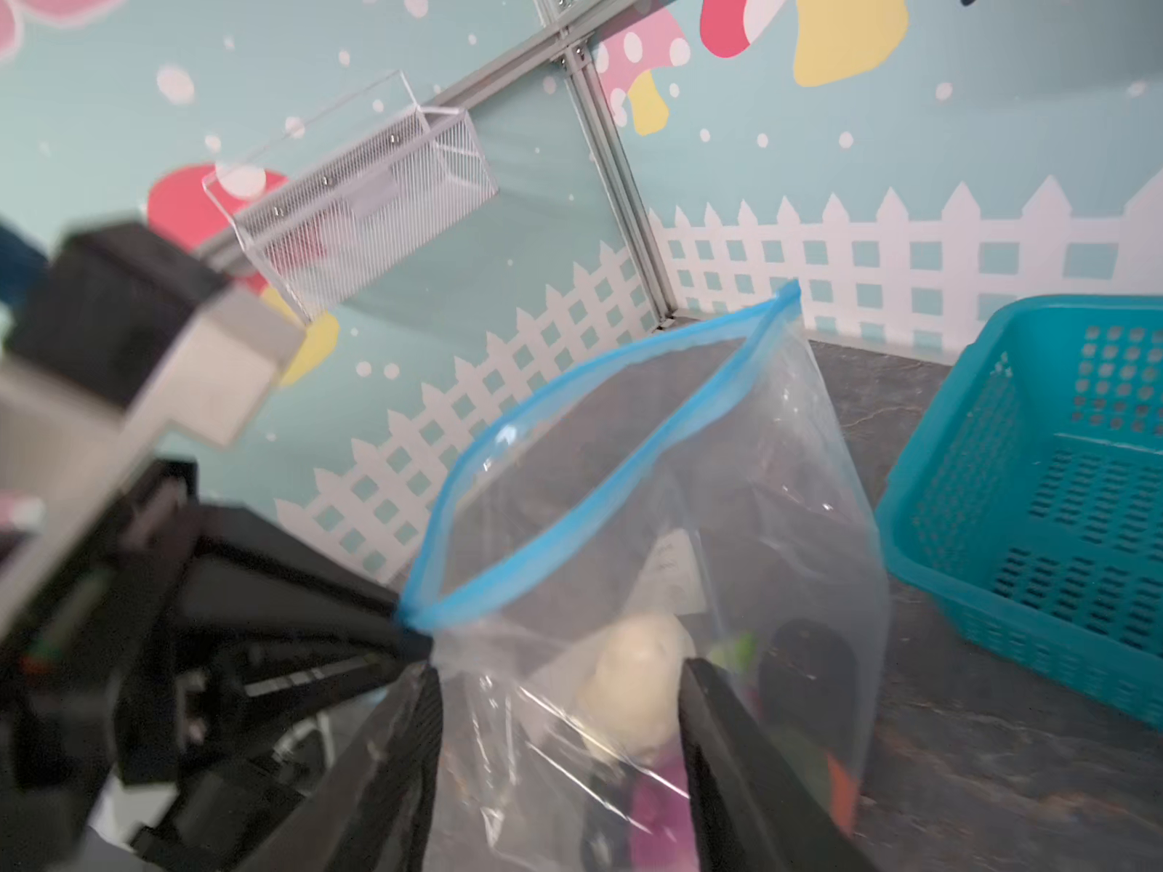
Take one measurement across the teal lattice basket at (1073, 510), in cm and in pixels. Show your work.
Actual span ≈ 25.1 cm
Edge pixels: (1073, 296), (1073, 688)
Span in pixels = 688 - 296 = 392 px
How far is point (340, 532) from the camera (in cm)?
70.9
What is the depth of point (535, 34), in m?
0.645
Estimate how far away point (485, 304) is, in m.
0.733
